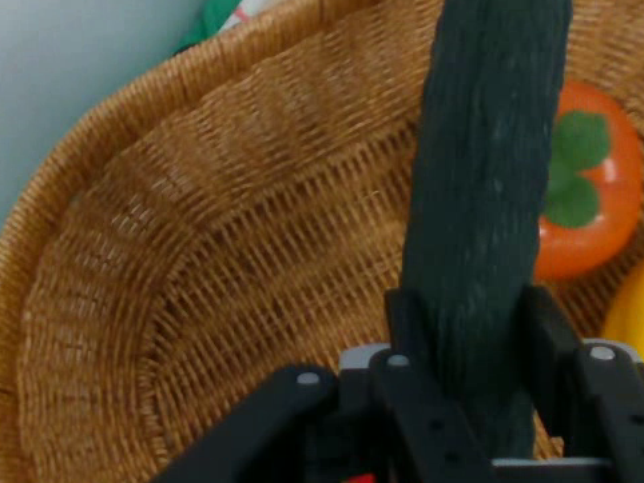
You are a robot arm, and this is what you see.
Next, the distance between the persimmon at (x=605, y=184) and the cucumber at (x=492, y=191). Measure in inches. 6.0
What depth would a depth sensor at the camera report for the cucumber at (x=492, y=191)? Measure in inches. 7.0
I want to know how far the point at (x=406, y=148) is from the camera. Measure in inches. 15.3
